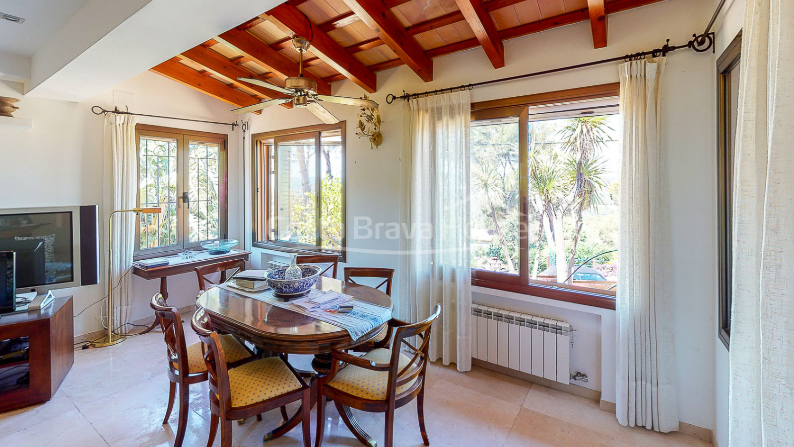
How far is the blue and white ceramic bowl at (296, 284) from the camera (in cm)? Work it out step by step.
Opposite edges: (265, 277), (321, 271)
True span ≈ 38.6 cm
Apparent span = sqrt((321 - 265)^2 + (277 - 271)^2) = 56 px
Focal length ≈ 320 px
Distance from the camera = focal length * true span / apparent span = 320 * 38.6 / 56 = 220.6 cm
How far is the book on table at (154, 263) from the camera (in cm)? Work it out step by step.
Opposite edges: (135, 265), (168, 260)
True span ≈ 34.8 cm
Apparent span = sqrt((168 - 135)^2 + (265 - 260)^2) = 33 px
Distance from the camera = focal length * true span / apparent span = 320 * 34.8 / 33 = 337.5 cm
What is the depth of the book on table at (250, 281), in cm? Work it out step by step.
Opposite edges: (232, 278), (266, 273)
True span ≈ 26.3 cm
Apparent span = sqrt((266 - 232)^2 + (278 - 273)^2) = 34 px
Distance from the camera = focal length * true span / apparent span = 320 * 26.3 / 34 = 247.5 cm
